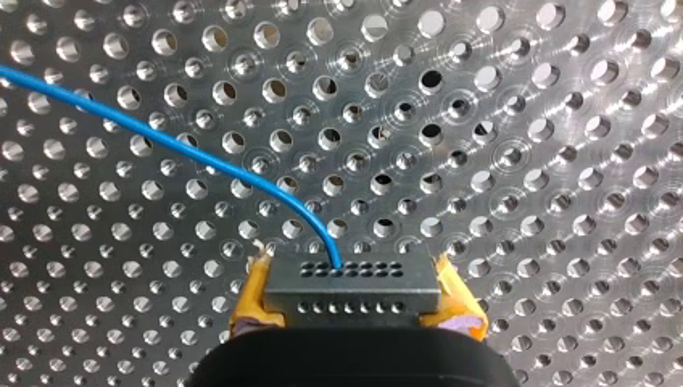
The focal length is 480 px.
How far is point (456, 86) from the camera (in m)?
0.181
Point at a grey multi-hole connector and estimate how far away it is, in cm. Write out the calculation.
Location: (376, 294)
Endpoints: (264, 290), (438, 290)
Apparent size = 438 − 264 = 174 px
Physical size ≈ 4.1 cm
Depth = focal length × physical size / apparent size = 480 × 4.1 / 174 = 11.3 cm
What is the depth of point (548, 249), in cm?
20.4
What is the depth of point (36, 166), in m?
0.215
